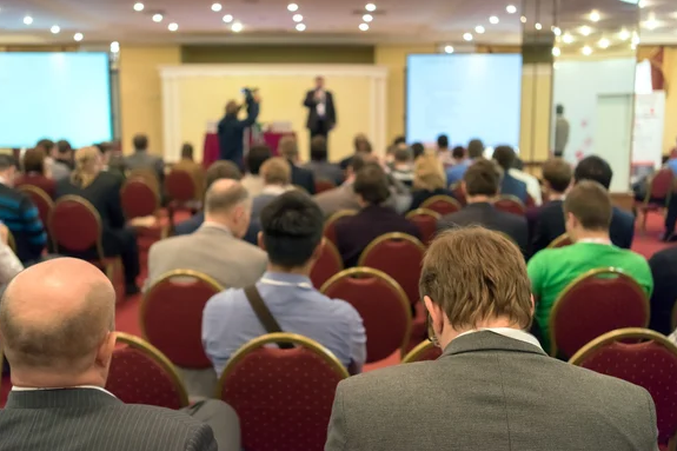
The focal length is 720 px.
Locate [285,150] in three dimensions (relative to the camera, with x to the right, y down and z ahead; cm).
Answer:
(-58, -83, 787)

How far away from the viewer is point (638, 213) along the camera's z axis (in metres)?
11.3

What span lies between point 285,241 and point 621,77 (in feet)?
22.8

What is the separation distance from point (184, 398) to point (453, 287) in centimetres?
108

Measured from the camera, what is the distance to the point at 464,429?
4.06 feet

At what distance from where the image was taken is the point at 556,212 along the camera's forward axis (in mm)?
4669

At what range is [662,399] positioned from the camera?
2.29 metres

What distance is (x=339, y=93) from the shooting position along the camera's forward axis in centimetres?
1727

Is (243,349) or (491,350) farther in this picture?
(243,349)

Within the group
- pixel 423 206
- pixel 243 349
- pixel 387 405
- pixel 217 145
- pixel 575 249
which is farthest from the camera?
pixel 217 145

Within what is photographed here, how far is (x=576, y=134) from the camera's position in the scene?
364 inches

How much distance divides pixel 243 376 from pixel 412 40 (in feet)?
53.8

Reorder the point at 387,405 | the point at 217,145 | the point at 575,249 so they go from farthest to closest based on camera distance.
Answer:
the point at 217,145 → the point at 575,249 → the point at 387,405

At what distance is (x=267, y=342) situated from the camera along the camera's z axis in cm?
214

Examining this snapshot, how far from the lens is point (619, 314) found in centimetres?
305

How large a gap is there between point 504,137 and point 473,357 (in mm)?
15566

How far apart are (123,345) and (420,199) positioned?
14.2 ft

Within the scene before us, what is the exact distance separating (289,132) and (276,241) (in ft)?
38.8

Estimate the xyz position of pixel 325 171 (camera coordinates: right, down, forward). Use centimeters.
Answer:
(-16, -66, 875)

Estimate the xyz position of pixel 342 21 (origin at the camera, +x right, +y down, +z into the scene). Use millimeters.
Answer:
(72, -4163, 14644)

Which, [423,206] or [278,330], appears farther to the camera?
[423,206]

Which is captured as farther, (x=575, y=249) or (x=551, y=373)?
(x=575, y=249)

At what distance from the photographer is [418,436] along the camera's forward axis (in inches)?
48.9
